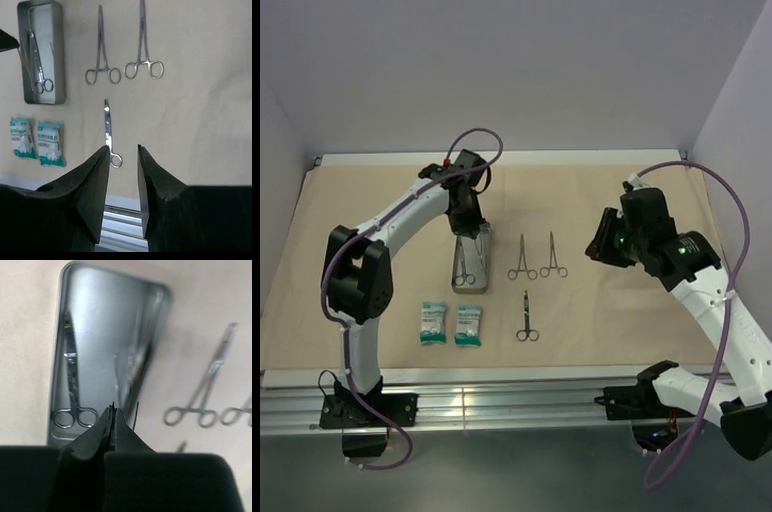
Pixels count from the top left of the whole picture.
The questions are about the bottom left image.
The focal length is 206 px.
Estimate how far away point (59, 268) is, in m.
0.17
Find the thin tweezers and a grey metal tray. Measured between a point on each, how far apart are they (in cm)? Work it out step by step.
Thin tweezers: pixel (136, 417), depth ≈ 25.7 cm
Grey metal tray: pixel (96, 323), depth ≈ 19.3 cm
Difference across the image ≈ 10.6 cm
Depth difference = 25.7 - 19.3 = 6.4 cm
Distance = sqrt(difference across the image^2 + depth difference^2) = sqrt(10.6^2 + 6.4^2) = 12.4 cm
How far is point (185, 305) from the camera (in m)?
0.20
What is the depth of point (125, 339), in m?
0.20
